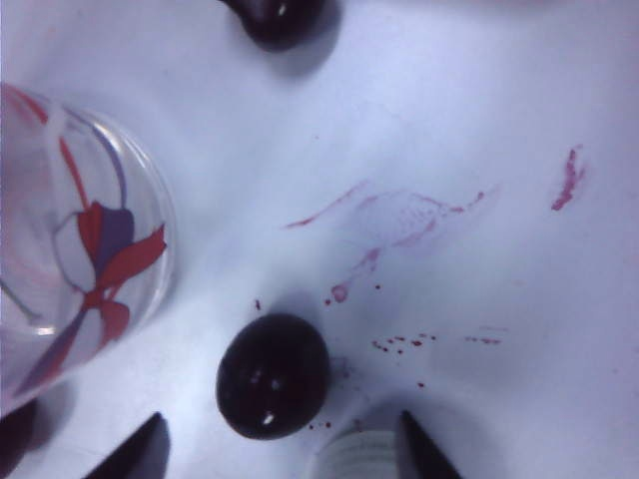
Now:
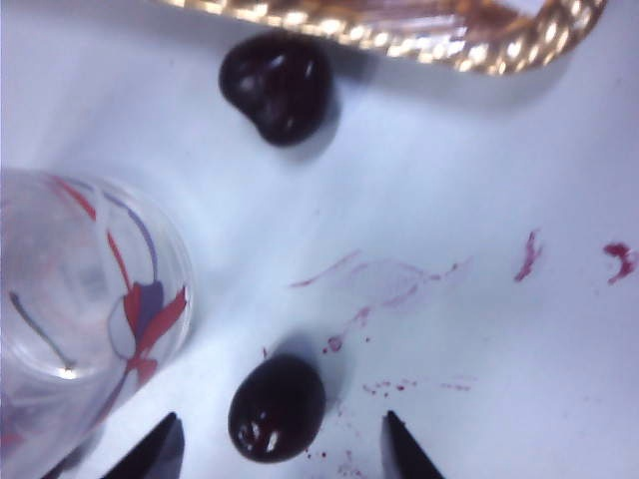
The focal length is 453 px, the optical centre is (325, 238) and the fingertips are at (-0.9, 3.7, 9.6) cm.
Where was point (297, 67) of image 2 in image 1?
out of view
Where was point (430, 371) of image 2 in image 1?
[452, 323]
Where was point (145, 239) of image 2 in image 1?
[112, 161]
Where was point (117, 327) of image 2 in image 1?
[67, 248]
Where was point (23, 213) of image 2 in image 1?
out of view
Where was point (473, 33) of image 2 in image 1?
out of view
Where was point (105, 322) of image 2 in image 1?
[50, 239]
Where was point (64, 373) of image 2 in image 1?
out of view
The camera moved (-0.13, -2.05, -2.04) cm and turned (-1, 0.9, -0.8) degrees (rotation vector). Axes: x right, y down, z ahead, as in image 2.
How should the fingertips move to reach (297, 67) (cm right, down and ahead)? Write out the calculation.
Match in image 1: out of view, so can't triangulate
Depth by eye: about 11.3 cm
Right of the camera = (x - centre x) * depth / focal length = (297 - 325) * 11.3 / 453 = -0.7 cm
Down from the camera = (y - centre y) * depth / focal length = (67 - 238) * 11.3 / 453 = -4.3 cm
From the fingertips = (right, down, depth) - fingertips = (-0.7, -4.3, 11.3) - (-0.9, 3.7, 9.6) = (0.2, -8.0, 1.7) cm
Would the fingertips close on that exact spot? no
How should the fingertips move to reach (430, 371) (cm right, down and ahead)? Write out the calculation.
Match in image 1: (452, 323)
Lens distortion: small
Corrected for the turn = (452, 323) rotated by (1, -0.9, 0.8) degrees = (443, 316)
Shift in y = 316 - 371 = -55 px
Pixels from centre = 316 - 238 = 78 px
Depth = (focal length * move down - pixels from centre * move ahead) / shift = (453 * (-2.05) - 78 * (-2.04)) / (-55) = (-928.65 - (-159.12)) / (-55) = -769.53 / (-55) = 14.0 cm
Right of the camera = (x - centre x) * depth / focal length = (430 - 325) * 14.0 / 453 = 3.2 cm
Down from the camera = (y - centre y) * depth / focal length = (371 - 238) * 14.0 / 453 = 4.1 cm
From the fingertips = (right, down, depth) - fingertips = (3.2, 4.1, 14.0) - (-0.9, 3.7, 9.6) = (4.1, 0.4, 4.4) cm
Would the fingertips close on that exact spot? no
